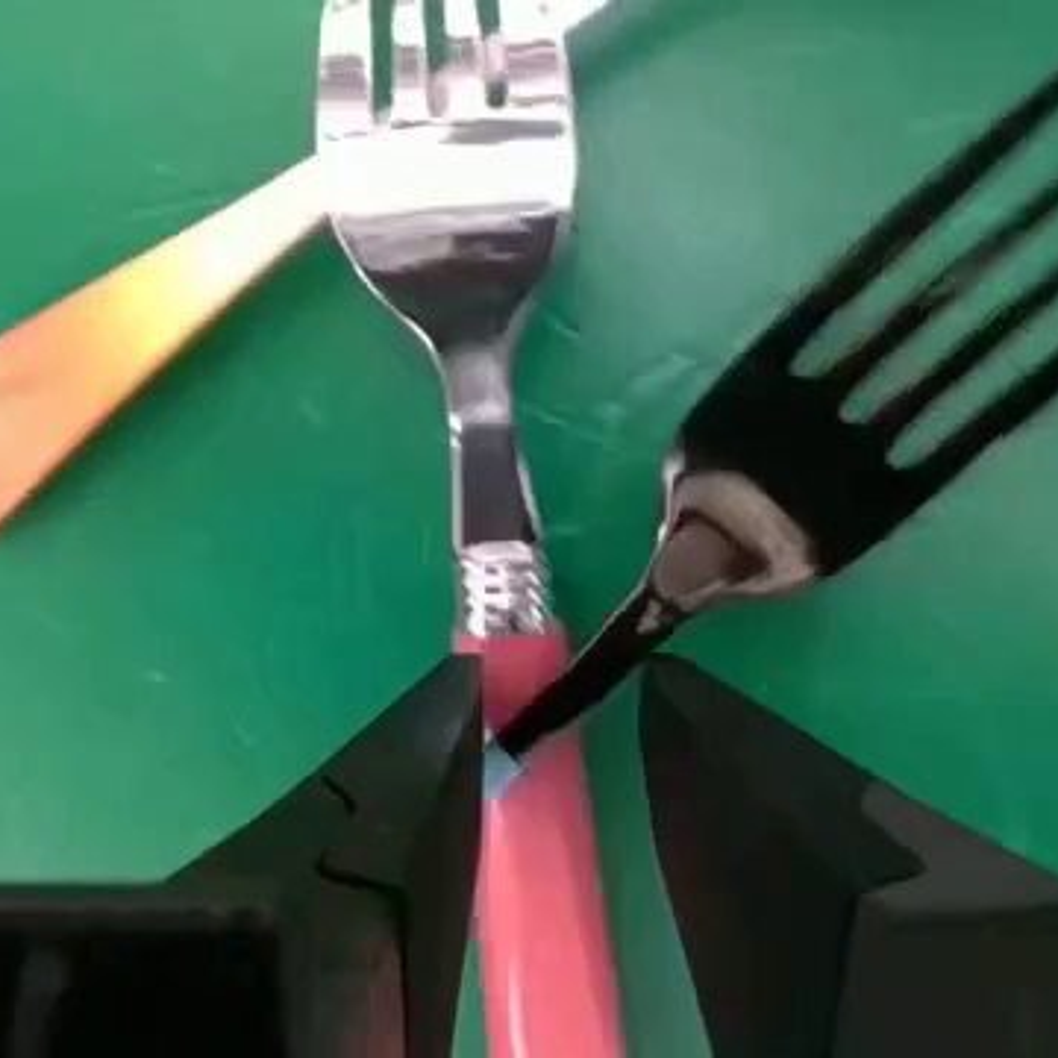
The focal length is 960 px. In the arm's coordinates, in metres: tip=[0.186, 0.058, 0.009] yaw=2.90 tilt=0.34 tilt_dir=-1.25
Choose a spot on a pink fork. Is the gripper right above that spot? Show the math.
Pink fork: at (506, 677)
Going straight down, the gripper lands at: (567, 689)
Offset right in the image ≈ -0.007 m
Offset up in the image ≈ 0.001 m
Image right, in the arm's axes = (cos(yaw), sin(yaw)) = (cos(2.90), sin(2.90)) = (-0.971, 0.239)
Image up, in the arm's axes = (-sin(yaw), cos(yaw)) = (-0.239, -0.971)
Move = offset right · image right + offset up · image up = -0.007 · (-0.971, 0.239) + 0.001 · (-0.239, -0.971) = (0.007, -0.003) m
New position = tip + move = (0.186, 0.058) + (0.007, -0.003) = (0.193, 0.055) m
Distance to move = √(0.007² + (-0.003)²) = 0.008 m
Lined up (within 0.02 m)? 0.008 < 0.02, so yes
